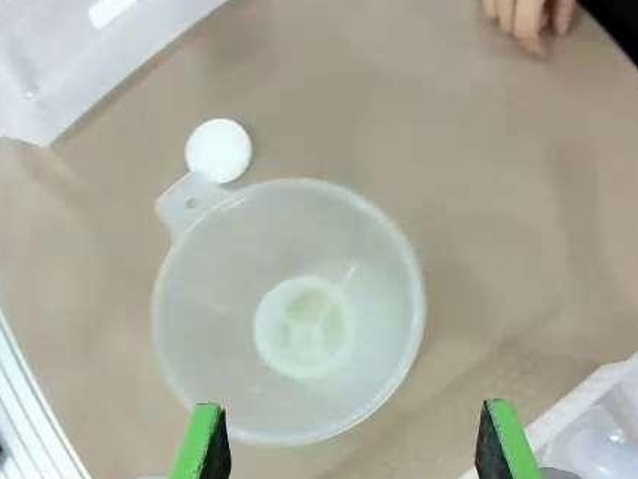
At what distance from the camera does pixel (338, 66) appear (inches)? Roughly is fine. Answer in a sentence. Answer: Pixel (338, 66) sits 17 inches from the camera.
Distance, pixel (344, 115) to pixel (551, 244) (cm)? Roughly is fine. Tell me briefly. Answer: Straight-line distance, pixel (344, 115) to pixel (551, 244): 19 centimetres.
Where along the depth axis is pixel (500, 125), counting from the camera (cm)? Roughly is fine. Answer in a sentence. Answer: The distance from the camera to pixel (500, 125) is 41 centimetres.
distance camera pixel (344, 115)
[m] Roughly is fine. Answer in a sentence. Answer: The depth of pixel (344, 115) is 0.43 metres.
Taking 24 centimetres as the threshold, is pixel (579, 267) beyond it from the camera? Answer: yep
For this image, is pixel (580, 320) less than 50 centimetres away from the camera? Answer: yep
